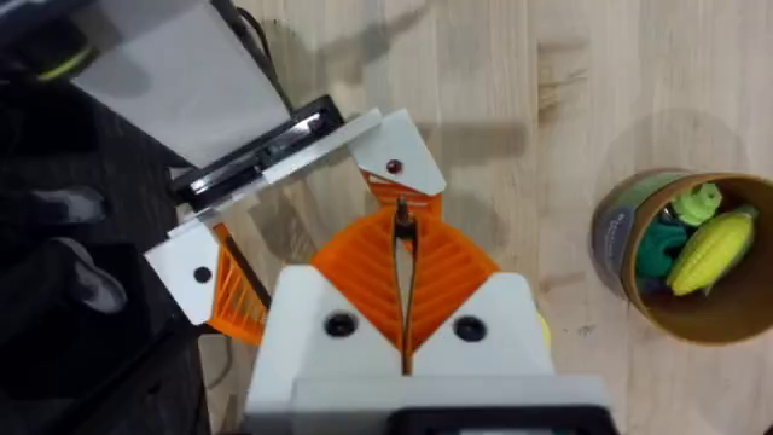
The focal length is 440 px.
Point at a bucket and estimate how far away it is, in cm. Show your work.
Pixel: (722, 318)
Edges: (682, 170), (682, 338)
Size in pixels = 338 - 170 = 168 px
Real size ~ 13.6 cm
Depth = focal length * real size / size in pixels = 440 * 13.6 / 168 = 35.6 cm
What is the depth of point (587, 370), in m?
0.46
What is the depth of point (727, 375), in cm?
46.1
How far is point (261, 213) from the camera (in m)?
0.44
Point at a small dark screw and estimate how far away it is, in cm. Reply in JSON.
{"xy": [468, 325], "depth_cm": 14.2}
